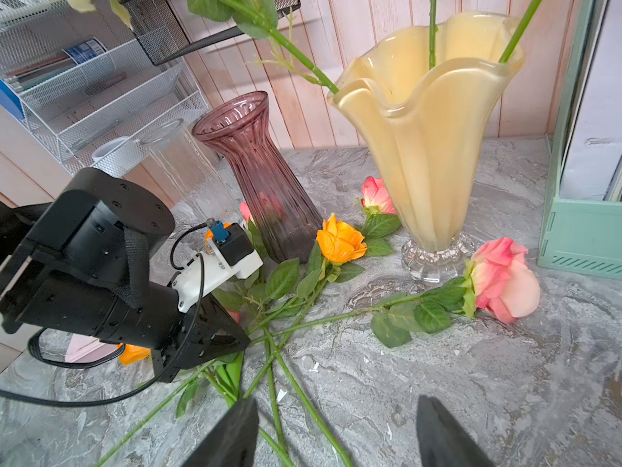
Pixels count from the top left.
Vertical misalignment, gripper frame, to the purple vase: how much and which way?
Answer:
Up by 2.3 inches.
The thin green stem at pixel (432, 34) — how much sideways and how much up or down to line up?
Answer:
Right by 3.3 inches; up by 5.4 inches.
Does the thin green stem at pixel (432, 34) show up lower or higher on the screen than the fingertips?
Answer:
Higher.
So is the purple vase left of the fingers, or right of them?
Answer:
Left.
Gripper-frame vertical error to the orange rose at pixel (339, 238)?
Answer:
Down by 2.6 inches.
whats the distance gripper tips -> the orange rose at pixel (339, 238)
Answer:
11.2 inches.
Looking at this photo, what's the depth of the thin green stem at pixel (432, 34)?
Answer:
10.3 inches.
